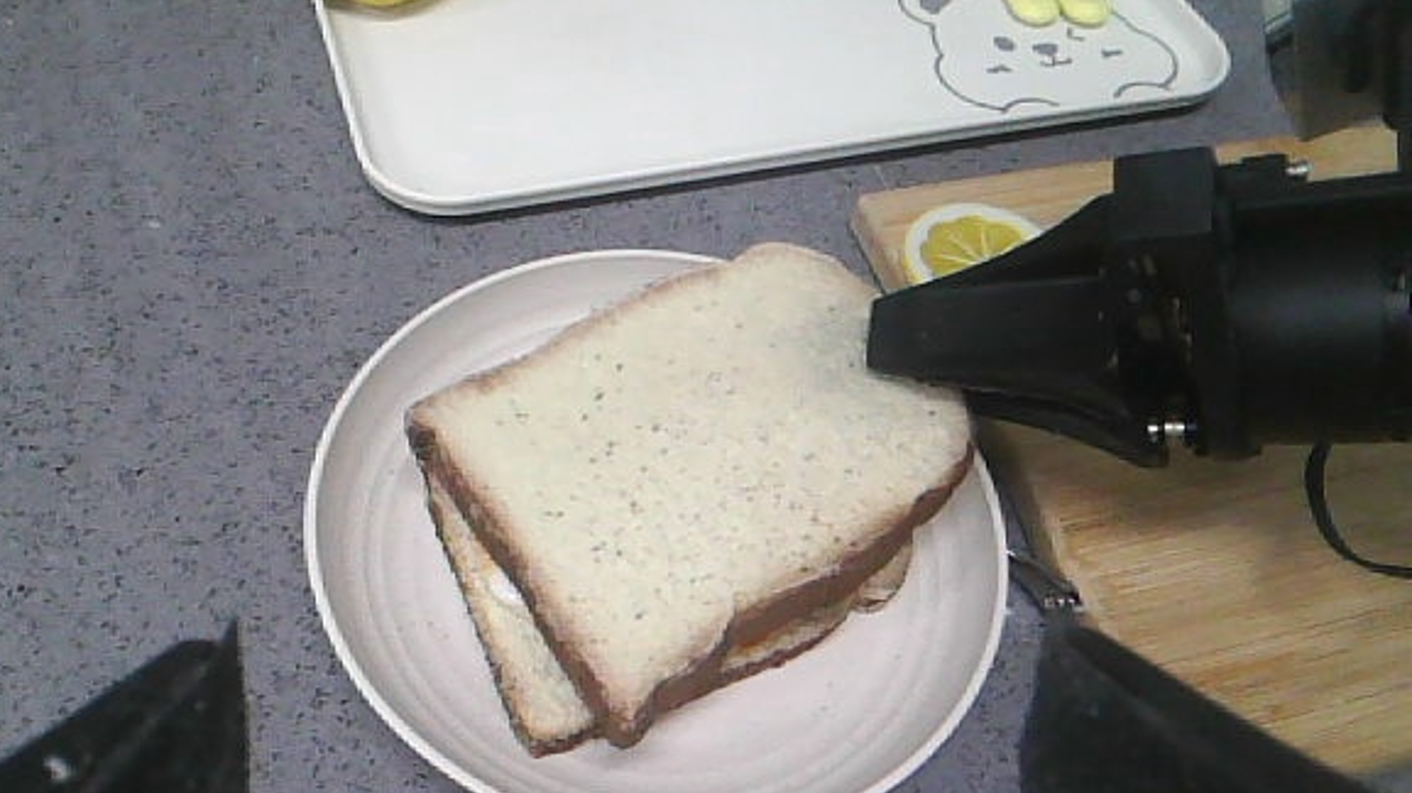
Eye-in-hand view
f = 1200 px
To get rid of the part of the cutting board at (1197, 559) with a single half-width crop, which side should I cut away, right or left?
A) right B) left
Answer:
A
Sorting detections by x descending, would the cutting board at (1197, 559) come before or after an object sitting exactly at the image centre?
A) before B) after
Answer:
A
